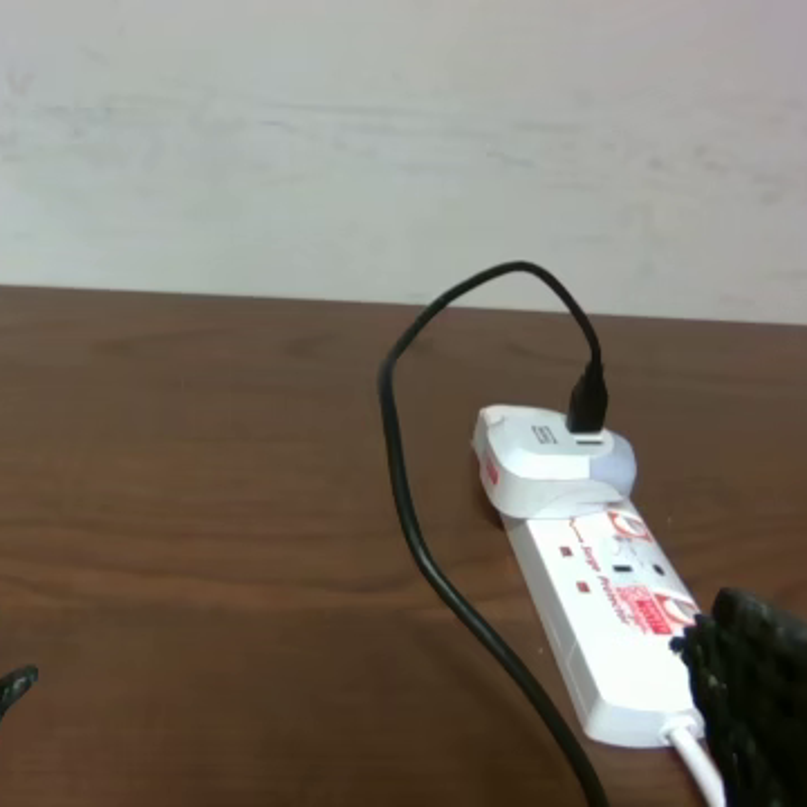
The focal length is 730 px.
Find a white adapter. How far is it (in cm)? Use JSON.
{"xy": [617, 606], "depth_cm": 30.6}
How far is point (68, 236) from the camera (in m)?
0.596
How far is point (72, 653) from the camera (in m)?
0.300
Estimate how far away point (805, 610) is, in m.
0.349
